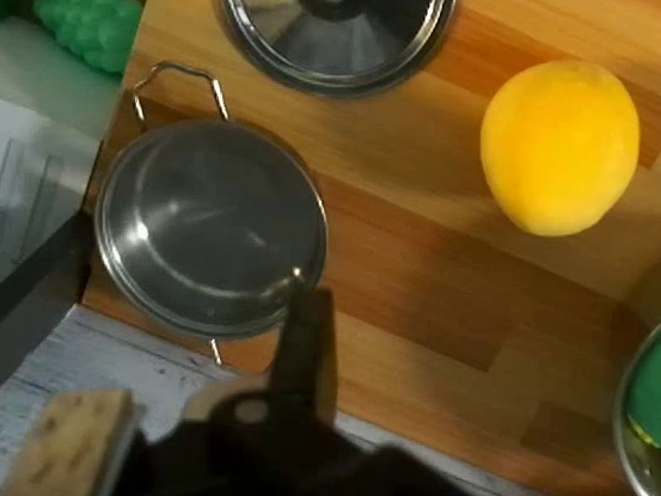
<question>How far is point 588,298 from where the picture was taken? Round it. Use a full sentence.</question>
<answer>In camera coordinates, point 588,298 has a depth of 43 centimetres.</answer>
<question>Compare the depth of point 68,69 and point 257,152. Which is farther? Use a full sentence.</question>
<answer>Ranking point 68,69 and point 257,152 by depth, the farther comes out as point 68,69.</answer>
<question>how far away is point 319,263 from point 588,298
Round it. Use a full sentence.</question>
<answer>The distance from point 588,298 to point 319,263 is 14 centimetres.</answer>
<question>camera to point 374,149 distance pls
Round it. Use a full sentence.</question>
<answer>The camera's distance to point 374,149 comes out to 42 centimetres.</answer>
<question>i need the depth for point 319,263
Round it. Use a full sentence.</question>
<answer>The camera sees point 319,263 at a depth of 40 centimetres.</answer>
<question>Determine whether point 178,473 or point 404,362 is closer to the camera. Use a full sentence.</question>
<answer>Out of point 178,473 and point 404,362, closest to the camera is point 178,473.</answer>
